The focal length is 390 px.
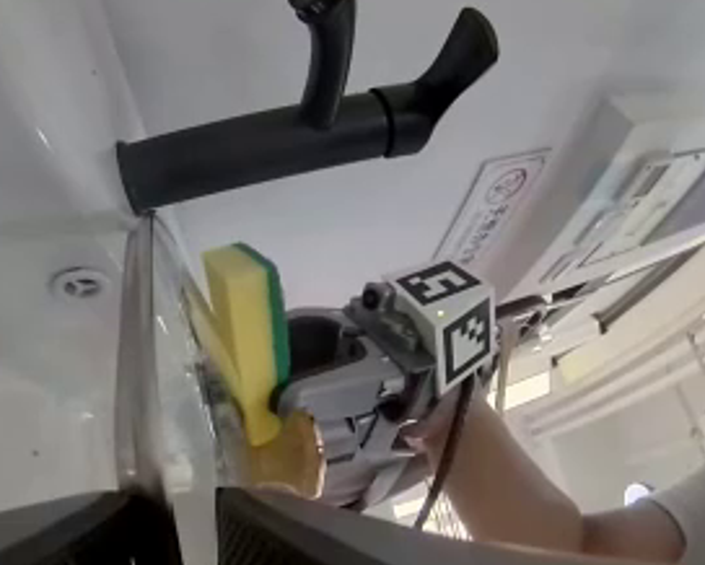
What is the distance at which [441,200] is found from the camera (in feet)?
1.750

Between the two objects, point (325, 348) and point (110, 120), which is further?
point (325, 348)

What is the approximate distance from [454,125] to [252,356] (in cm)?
32.9

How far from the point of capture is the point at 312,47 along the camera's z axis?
178 mm

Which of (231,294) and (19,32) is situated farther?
(231,294)

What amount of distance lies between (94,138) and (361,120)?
0.145 m

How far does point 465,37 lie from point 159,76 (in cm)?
18.3

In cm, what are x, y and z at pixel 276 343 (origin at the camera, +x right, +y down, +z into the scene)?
(-4.6, 3.8, 24.3)

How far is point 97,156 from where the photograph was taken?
0.460 ft

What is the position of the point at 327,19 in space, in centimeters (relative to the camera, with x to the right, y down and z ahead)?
(-0.2, -11.1, 15.5)

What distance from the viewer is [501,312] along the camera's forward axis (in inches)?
35.57

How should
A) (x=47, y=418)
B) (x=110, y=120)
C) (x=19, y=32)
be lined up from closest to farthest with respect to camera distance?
(x=19, y=32) → (x=110, y=120) → (x=47, y=418)

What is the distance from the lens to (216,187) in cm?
21.1

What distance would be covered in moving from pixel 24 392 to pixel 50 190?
17.3 cm

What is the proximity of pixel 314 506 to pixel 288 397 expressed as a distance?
6.59 inches

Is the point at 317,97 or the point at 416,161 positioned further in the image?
the point at 416,161

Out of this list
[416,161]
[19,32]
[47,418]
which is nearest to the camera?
[19,32]

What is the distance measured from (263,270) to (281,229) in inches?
8.84

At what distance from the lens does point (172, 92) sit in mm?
236

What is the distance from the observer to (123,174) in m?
0.178

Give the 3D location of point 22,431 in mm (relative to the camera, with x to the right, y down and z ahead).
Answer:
(-204, 102, 179)

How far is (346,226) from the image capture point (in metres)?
0.490

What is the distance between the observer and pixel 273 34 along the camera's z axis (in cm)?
24.8
